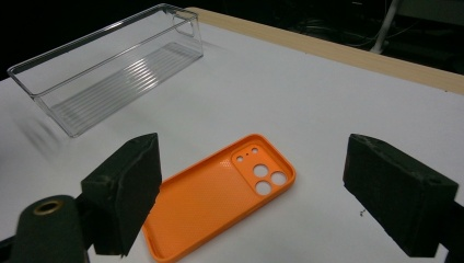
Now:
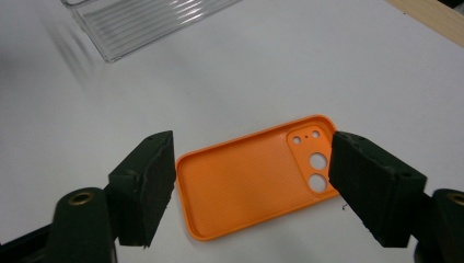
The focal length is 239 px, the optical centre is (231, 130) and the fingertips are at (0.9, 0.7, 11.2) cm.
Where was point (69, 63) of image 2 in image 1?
[38, 146]
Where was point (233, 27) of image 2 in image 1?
[180, 87]
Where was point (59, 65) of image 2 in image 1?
[29, 151]
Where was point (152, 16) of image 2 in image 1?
[111, 95]
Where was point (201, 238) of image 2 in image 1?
[165, 259]
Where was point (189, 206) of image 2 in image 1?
[152, 237]
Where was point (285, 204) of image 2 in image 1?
[237, 212]
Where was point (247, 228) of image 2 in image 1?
[206, 242]
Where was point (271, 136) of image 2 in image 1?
[218, 160]
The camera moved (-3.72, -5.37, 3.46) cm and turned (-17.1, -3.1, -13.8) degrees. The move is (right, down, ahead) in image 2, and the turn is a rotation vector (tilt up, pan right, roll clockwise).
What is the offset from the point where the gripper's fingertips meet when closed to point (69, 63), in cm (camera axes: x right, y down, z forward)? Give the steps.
Same point in image 1: (38, 146)
Lens distortion: small
Corrected for the turn = (38, 146) rotated by (17.1, 3.1, 13.8) degrees = (59, 29)
Disparity in y = 29 - 63 = -34 px
Pixels from centre = 29 - 130 = -101 px
Depth = (focal length × move down - pixels from centre × move ahead) / disparity = (239 × (-5.37) - (-101) × 3.46) / (-34) = (-1283.43 - (-349.46)) / (-34) = -933.97 / (-34) = 27.5 cm
Right of the camera ≈ -18.9 cm
Down from the camera ≈ -7.9 cm
From the fingertips = (right, down, depth) - fingertips = (-18.9, -7.9, 27.5) - (0.9, 0.7, 11.2) = (-19.8, -8.6, 16.3) cm
Between the fingers? no
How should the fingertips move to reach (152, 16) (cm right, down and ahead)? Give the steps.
Same point in image 1: (111, 95)
Lens distortion: small
Corrected for the turn = (111, 95) rotated by (17.1, 3.1, 13.8) degrees = (136, -11)
Disparity in y = -11 - 16 = -27 px
Pixels from centre = -11 - 130 = -141 px
Depth = (focal length × move down - pixels from centre × move ahead) / disparity = (239 × (-5.37) - (-141) × 3.46) / (-27) = (-1283.43 - (-487.86)) / (-27) = -795.57 / (-27) = 29.5 cm
Right of the camera ≈ -9.9 cm
Down from the camera ≈ -14.2 cm
From the fingertips = (right, down, depth) - fingertips = (-9.9, -14.2, 29.5) - (0.9, 0.7, 11.2) = (-10.8, -14.9, 18.3) cm
Between the fingers? no
